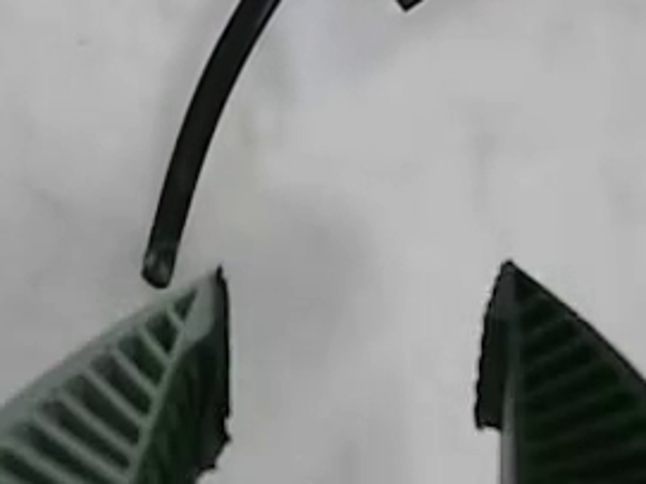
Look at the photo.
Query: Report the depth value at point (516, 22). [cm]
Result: 13.7
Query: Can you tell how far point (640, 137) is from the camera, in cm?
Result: 13.7
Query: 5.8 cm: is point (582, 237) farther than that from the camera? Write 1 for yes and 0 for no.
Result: 1
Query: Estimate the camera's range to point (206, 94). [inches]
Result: 5.5
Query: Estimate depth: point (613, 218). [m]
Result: 0.139
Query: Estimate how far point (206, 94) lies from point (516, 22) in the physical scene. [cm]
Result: 4.1
